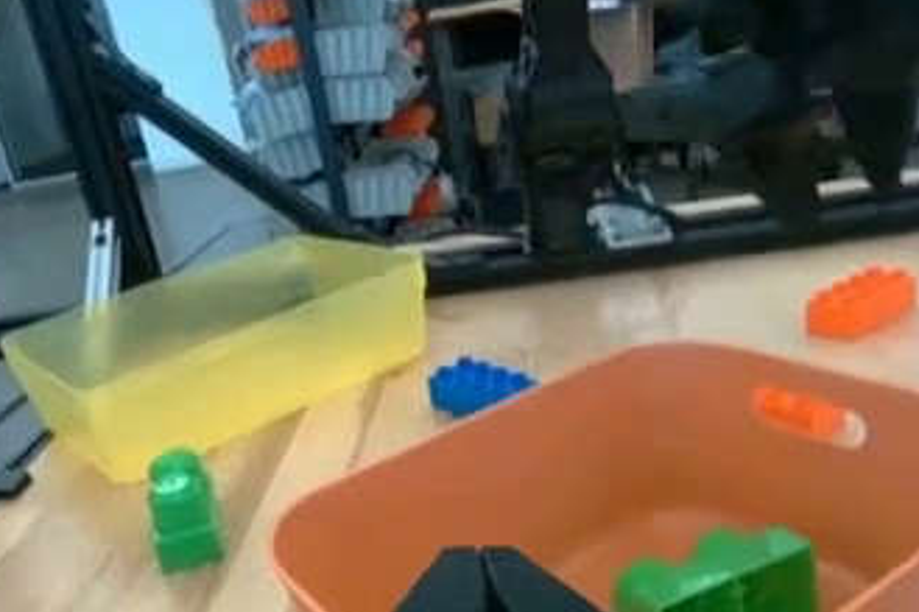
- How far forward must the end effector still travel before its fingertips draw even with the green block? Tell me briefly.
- 162 mm in the pointing direction.
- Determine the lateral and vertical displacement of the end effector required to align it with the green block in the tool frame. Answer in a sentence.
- Translate 97 mm to the right and 102 mm down.
